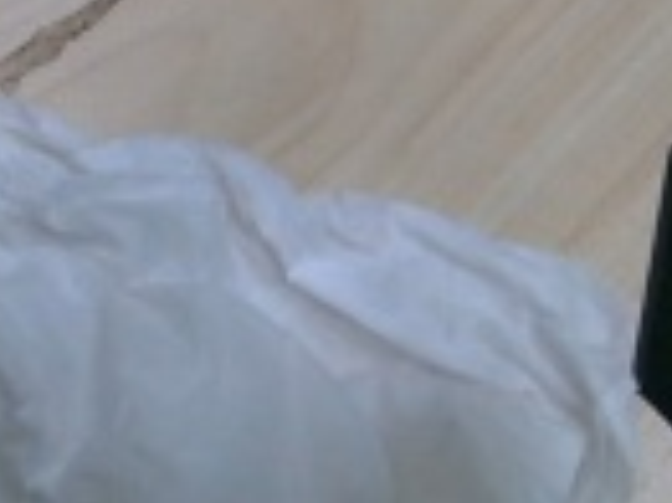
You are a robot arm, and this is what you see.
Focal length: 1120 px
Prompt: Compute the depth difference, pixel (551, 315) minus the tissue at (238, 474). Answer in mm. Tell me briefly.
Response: The extra depth of pixel (551, 315) over the tissue at (238, 474) is 24 millimeters.

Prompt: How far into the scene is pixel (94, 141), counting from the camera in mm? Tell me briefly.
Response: From the viewpoint of this photo, pixel (94, 141) is 154 millimeters away.

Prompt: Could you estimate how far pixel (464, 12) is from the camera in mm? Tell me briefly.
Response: The camera sees pixel (464, 12) at a depth of 182 millimeters.

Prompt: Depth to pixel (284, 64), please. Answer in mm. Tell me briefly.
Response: The z-distance from the camera to pixel (284, 64) is 170 millimeters.

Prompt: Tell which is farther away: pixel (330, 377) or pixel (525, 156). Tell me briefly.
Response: Between pixel (330, 377) and pixel (525, 156), the object deeper in the scene is pixel (525, 156).

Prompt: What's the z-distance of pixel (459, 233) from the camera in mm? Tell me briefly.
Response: Pixel (459, 233) has a depth from the camera of 159 millimeters.

